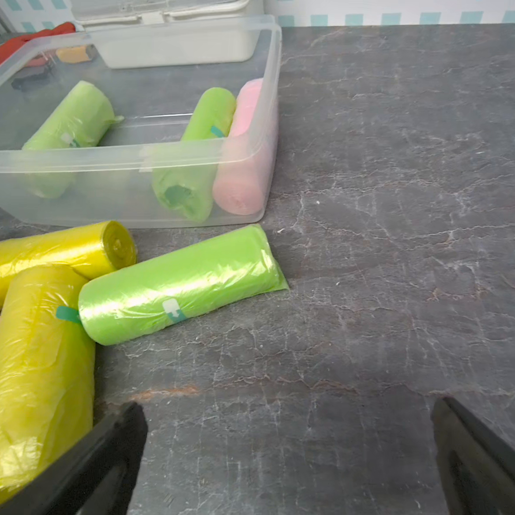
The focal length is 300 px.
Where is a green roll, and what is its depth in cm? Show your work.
Pixel: (173, 287)
Opposite edges: (80, 318), (272, 255)
Size in the image = sqrt((272 - 80)^2 + (318 - 255)^2) = 202 px
True size: about 14.1 cm
Distance = focal length * true size / size in the image = 300 * 14.1 / 202 = 20.9 cm
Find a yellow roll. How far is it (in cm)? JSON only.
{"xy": [96, 249], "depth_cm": 23.6}
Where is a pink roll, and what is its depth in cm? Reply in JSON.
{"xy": [243, 175], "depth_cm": 23.3}
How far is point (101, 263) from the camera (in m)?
0.238
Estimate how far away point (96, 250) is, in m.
0.236
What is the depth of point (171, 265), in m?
0.222
